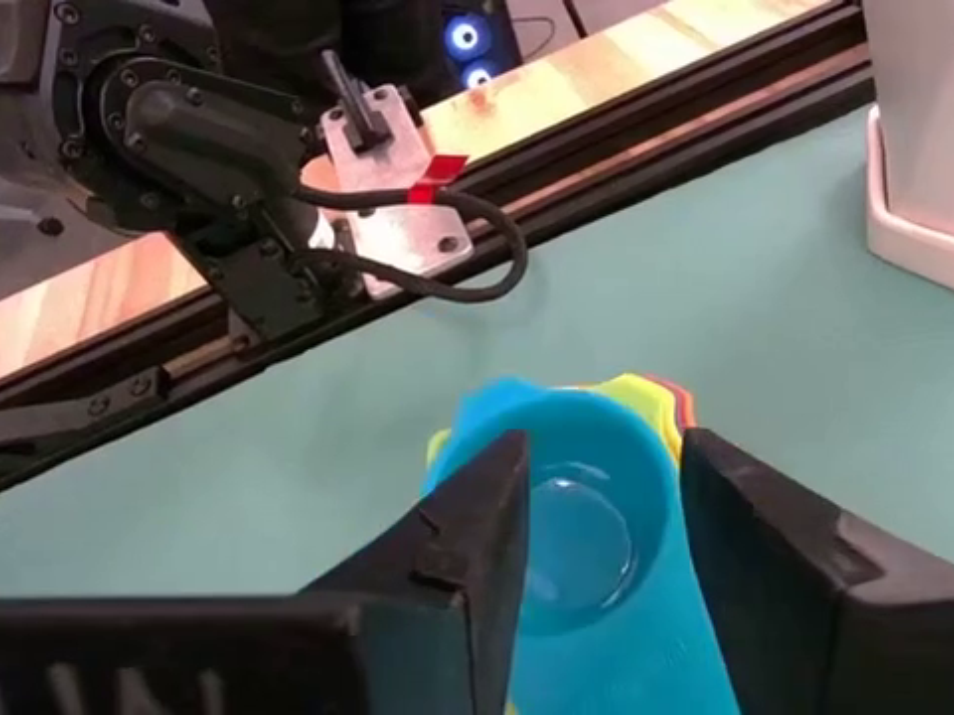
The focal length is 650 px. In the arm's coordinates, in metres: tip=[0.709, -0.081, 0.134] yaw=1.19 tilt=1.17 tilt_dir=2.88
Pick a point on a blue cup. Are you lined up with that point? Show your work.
Blue cup: at (617, 654)
Spot straight below the gripper: (658, 561)
Error right in the picture ≈ -0.012 m
Error up in the picture ≈ -0.013 m
Picture right, in the arm's axes = (cos(yaw), sin(yaw)) = (cos(1.19), sin(1.19)) = (0.372, 0.928)
Picture up, in the arm's axes = (-sin(yaw), cos(yaw)) = (-0.928, 0.372)
Move = error right * picture right + error up * picture up = -0.012 * (0.372, 0.928) + (-0.013) * (-0.928, 0.372) = (0.008, -0.016) m
Target = tip + move = (0.709, -0.081) + (0.008, -0.016) = (0.717, -0.097) m
Length of the move = sqrt(0.008^2 + (-0.016)^2) = 0.018 m
Lined up (within 0.02 m)? 0.018 < 0.02, so yes
